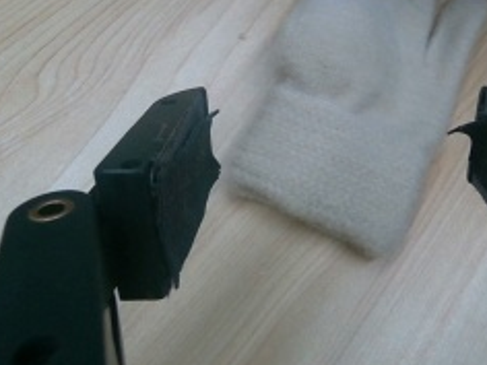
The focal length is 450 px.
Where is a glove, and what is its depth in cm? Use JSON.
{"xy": [339, 141], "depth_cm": 18.9}
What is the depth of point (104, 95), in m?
0.194
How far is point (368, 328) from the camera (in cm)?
16.8
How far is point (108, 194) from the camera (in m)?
0.073
